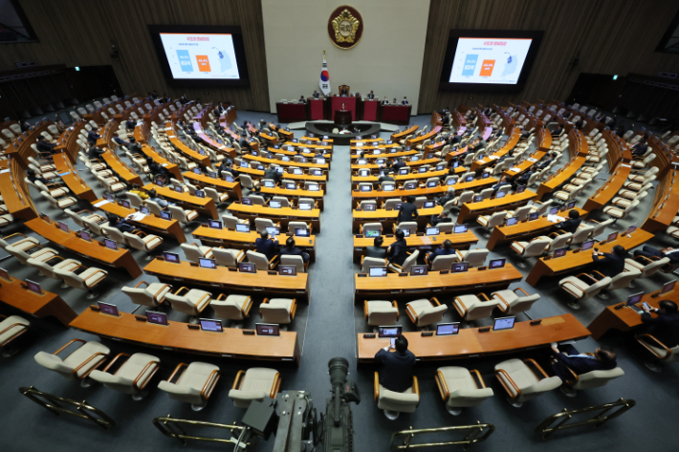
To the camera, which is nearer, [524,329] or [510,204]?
[524,329]

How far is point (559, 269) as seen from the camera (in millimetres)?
5484

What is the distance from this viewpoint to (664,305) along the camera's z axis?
4109 millimetres

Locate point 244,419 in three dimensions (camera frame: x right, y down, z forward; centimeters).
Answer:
(-70, 142, 208)

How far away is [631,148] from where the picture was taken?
11.1m

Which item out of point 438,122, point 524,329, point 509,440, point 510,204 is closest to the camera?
point 509,440

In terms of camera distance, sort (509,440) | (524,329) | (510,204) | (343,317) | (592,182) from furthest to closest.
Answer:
(592,182), (510,204), (343,317), (524,329), (509,440)

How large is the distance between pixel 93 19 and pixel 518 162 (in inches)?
998

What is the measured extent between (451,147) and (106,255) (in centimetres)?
1241

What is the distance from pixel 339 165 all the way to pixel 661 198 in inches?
401

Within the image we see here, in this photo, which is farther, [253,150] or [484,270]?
[253,150]

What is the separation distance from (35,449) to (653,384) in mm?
8625

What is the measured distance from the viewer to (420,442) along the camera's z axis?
369 centimetres

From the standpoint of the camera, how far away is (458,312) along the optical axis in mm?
5293

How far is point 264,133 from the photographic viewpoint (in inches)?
595

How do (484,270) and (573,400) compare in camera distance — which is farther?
(484,270)

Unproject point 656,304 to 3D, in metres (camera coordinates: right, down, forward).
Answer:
(5.26, 1.30, 4.68)

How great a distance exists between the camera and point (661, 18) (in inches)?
567

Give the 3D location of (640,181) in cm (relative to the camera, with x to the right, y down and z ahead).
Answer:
(939, -140, 882)

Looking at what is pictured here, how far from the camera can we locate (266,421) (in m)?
2.15

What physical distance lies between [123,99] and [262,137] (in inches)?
445

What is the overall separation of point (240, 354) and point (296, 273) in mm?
1799

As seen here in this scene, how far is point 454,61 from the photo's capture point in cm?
1783
